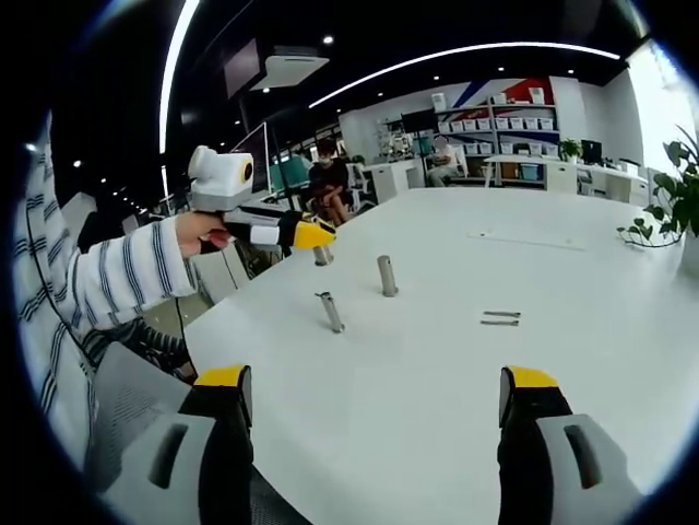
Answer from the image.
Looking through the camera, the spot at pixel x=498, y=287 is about 32.0 centimeters away.
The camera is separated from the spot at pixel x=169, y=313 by 217.6 centimeters.
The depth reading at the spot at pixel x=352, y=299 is 39.1 centimeters.
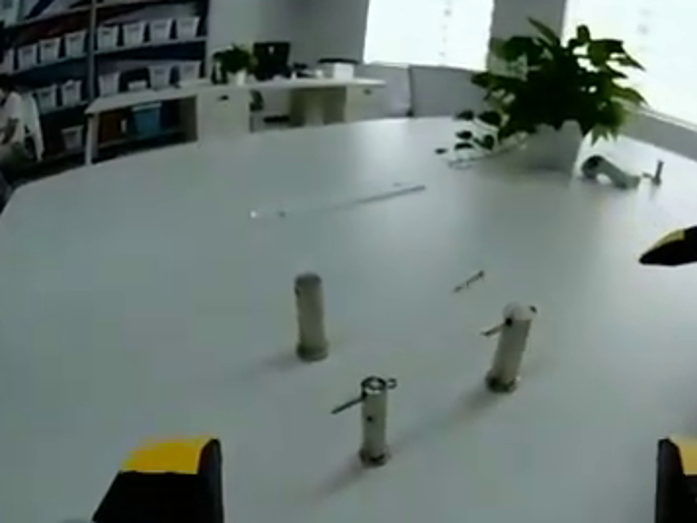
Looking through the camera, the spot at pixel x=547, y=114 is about 77.7 centimeters away.
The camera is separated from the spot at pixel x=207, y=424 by 25.2 centimeters.
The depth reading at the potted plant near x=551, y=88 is 79.7 centimeters.
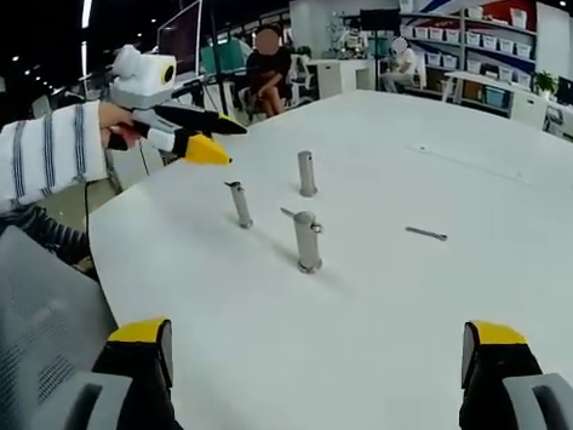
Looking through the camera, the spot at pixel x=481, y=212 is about 29.0 centimeters away.
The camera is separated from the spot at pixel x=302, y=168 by 35.9 centimeters.
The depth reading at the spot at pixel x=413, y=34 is 375.0 centimeters.
